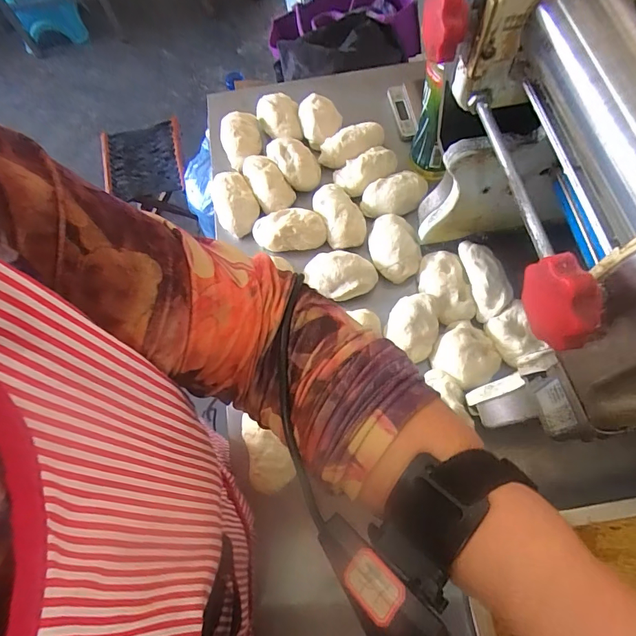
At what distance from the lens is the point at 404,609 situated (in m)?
0.18

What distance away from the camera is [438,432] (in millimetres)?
195

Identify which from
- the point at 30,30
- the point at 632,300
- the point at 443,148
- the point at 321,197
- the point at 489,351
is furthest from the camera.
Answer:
the point at 30,30

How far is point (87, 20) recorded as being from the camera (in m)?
1.75

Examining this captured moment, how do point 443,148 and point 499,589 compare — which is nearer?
point 499,589

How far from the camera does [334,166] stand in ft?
2.00

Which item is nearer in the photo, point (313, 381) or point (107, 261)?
point (107, 261)

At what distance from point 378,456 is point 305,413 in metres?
0.04

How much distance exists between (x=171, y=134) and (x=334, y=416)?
1.38 meters

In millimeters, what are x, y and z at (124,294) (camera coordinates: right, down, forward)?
(-91, -11, 195)

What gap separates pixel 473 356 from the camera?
472 mm

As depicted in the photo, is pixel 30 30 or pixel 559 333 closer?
pixel 559 333

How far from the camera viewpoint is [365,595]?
0.19 m

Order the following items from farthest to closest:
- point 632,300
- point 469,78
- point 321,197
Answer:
point 321,197 > point 469,78 > point 632,300

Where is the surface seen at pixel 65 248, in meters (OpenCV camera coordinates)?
(-0.110, -0.030, 0.181)

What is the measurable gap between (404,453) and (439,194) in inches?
14.96

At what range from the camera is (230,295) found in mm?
230

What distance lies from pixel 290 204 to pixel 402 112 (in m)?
0.26

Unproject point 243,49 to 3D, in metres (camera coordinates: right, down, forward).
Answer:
(-0.306, -1.100, 1.702)

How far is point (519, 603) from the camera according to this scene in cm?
15.2

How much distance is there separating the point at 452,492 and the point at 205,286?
15.5cm

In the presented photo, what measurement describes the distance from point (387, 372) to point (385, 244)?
347mm

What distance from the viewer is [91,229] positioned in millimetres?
189
